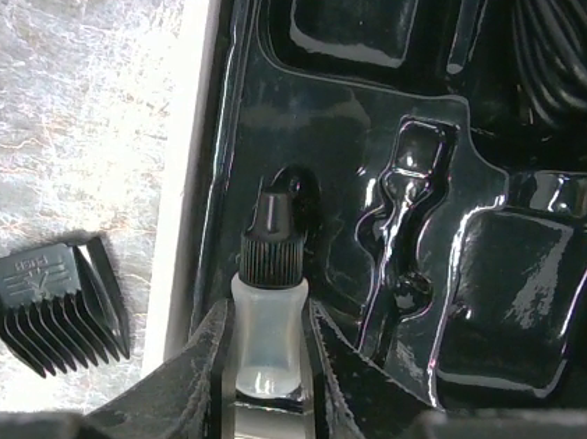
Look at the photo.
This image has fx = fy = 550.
> Is the black comb guard positioned to the left or right of the gripper in this frame?
left
> Estimate the distance from the fingertips to the small bottle. Answer in cm.
roughly 1.5 cm
> Along the gripper's forward direction, how far do the fingertips have left to the black comb guard (cm)?
roughly 3.4 cm
